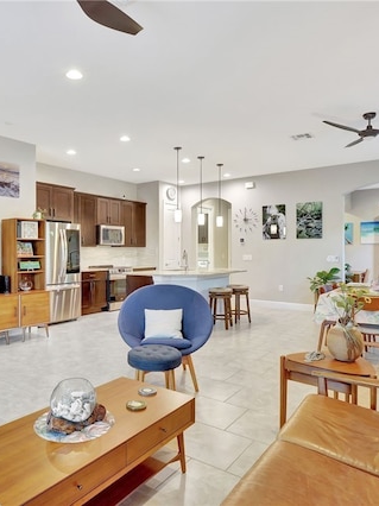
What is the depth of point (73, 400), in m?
1.729
